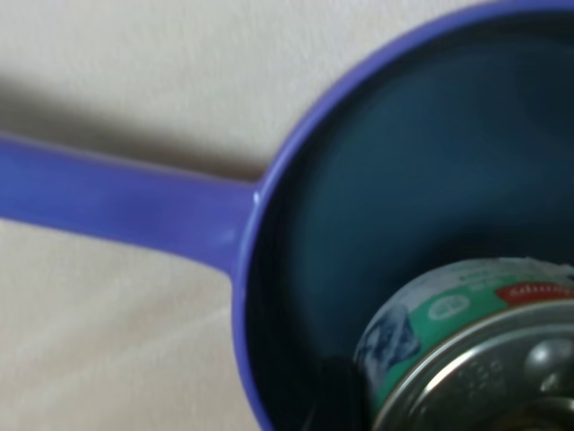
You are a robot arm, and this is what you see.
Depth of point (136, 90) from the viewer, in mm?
157 millimetres
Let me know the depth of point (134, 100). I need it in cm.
15.8 centimetres
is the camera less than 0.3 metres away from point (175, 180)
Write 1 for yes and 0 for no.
1
